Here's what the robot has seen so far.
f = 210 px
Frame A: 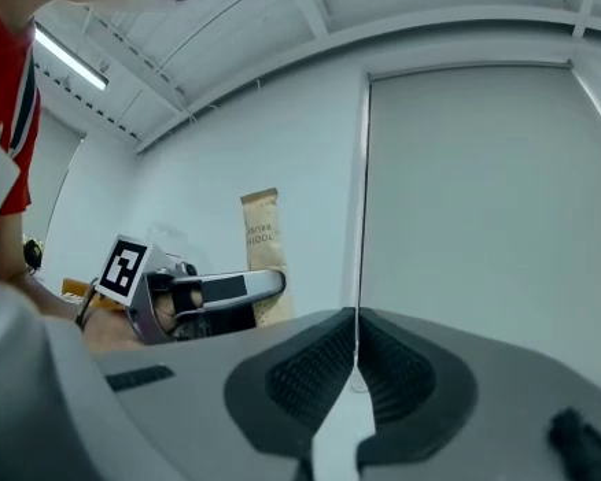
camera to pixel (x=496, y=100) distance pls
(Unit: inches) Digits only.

25.0

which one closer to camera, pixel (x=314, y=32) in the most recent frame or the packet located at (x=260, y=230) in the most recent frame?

packet located at (x=260, y=230) in the most recent frame

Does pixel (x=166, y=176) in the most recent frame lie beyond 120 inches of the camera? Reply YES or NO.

NO.

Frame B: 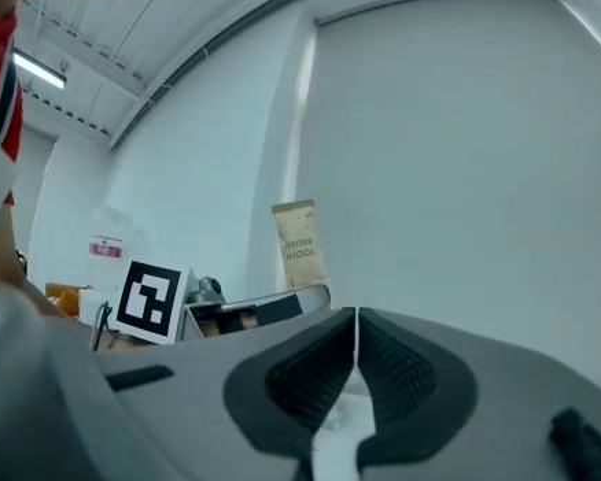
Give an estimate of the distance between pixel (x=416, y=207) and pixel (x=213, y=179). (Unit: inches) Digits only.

27.9

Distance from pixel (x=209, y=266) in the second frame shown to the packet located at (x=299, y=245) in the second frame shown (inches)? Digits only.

21.9

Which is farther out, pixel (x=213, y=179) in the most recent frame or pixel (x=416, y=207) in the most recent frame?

pixel (x=213, y=179) in the most recent frame

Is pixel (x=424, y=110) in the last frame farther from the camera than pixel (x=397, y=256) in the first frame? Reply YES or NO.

NO.

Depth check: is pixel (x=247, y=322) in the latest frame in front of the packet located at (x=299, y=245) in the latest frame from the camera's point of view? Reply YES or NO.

YES.

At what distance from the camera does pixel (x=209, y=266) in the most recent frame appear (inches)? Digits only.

27.1

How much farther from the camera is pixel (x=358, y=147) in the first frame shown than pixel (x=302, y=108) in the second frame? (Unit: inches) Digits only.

6.4

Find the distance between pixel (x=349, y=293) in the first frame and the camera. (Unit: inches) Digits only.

32.7

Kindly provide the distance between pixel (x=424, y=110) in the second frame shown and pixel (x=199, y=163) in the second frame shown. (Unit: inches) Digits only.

36.0

